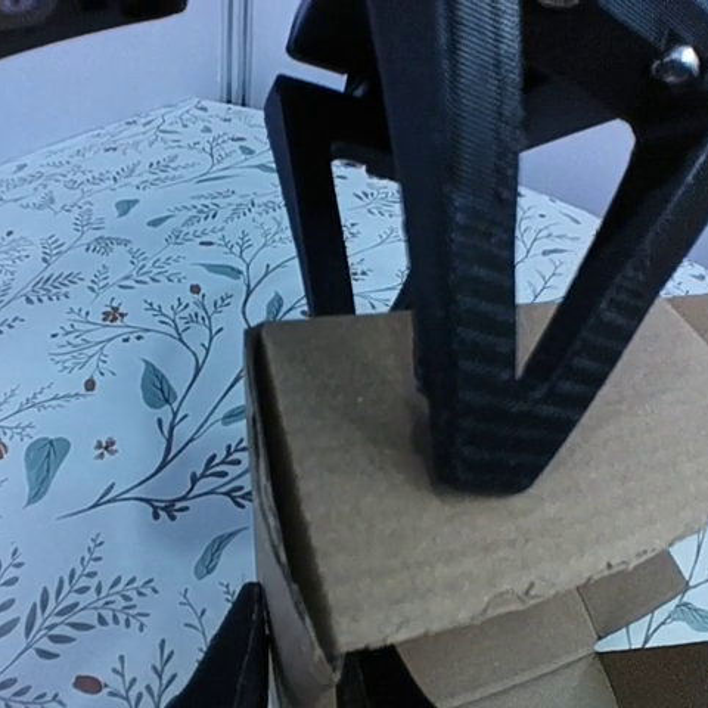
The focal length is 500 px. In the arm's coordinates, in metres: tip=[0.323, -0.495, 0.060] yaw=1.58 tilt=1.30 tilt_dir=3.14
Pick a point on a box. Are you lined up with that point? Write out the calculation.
Box: at (493, 593)
Spot straight below the gripper: (303, 606)
Error right in the picture ≈ 0.021 m
Error up in the picture ≈ -0.015 m (measured parallel to the ground, though from here the point appears above the landing spot)
Picture right, in the arm's axes = (cos(yaw), sin(yaw)) = (cos(1.58), sin(1.58)) = (-0.009, 1.000)
Picture up, in the arm's axes = (-sin(yaw), cos(yaw)) = (-1.000, -0.009)
Move = error right × picture right + error up × picture up = 0.021 × (-0.009, 1.000) + (-0.015) × (-1.000, -0.009) = (0.015, 0.021) m
Goal = tip + move = (0.323, -0.495) + (0.015, 0.021) = (0.338, -0.474) m
Distance to move = √(0.015² + 0.021²) = 0.026 m
Lined up (within 0.02 m)? 0.026 ≥ 0.02, so no
